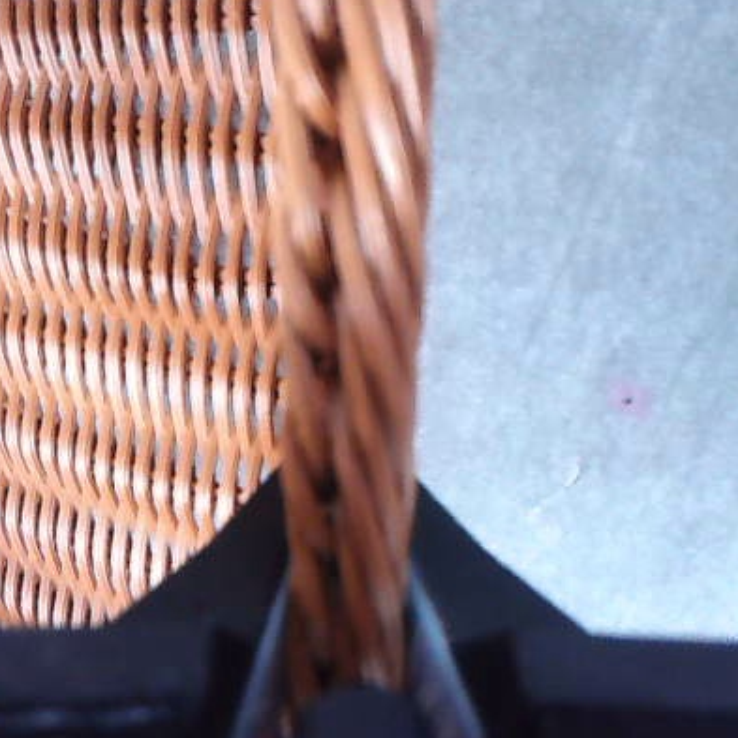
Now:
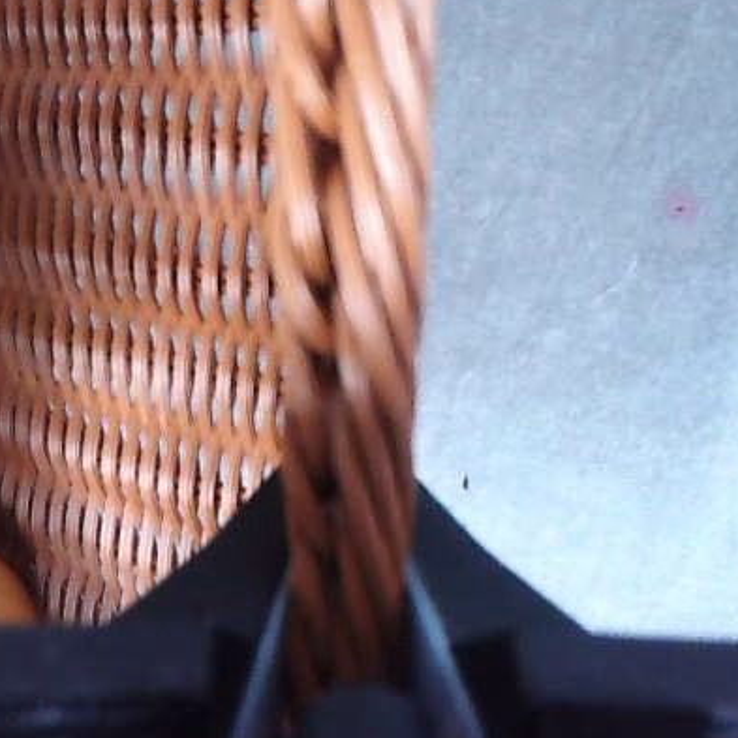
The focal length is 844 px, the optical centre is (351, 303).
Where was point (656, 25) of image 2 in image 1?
[565, 161]
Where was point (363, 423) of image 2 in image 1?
moved
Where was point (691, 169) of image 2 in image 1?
[636, 351]
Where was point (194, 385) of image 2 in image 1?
moved
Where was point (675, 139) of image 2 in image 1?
[608, 312]
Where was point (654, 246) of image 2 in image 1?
[596, 450]
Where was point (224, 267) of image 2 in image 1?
moved
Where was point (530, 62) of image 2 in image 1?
hidden
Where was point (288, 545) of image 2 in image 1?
on the gripper
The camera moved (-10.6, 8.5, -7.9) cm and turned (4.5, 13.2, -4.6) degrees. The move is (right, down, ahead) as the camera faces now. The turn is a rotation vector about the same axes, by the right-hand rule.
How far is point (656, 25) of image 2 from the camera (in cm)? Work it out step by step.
Same point in image 1: (565, 161)
Lens distortion: small
Corrected for the turn = (565, 161) rotated by (-4.5, -13.2, 4.6) degrees = (373, 241)
Disparity in x = 373 - 656 = -283 px
Pixels from centre = 373 - 351 = 22 px
Depth = (focal length * move right - pixels from centre * move ahead) / disparity = (844 * (-10.6) - 22 * (-7.9)) / (-283) = (-8946.4 - (-173.8)) / (-283) = -8772.6 / (-283) = 31.0 cm
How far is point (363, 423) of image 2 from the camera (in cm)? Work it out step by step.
Same point in image 1: it moved, so can't triangulate
Depth ~ 8.8 cm
